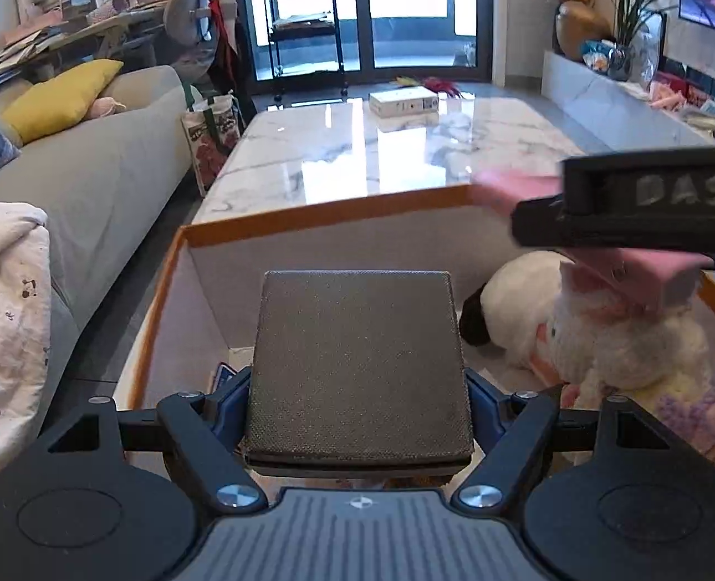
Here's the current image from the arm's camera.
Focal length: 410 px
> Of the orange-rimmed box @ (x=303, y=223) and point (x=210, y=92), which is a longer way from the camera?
point (x=210, y=92)
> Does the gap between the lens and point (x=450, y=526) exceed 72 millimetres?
no
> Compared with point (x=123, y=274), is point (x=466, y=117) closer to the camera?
yes
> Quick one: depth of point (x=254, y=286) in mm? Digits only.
262
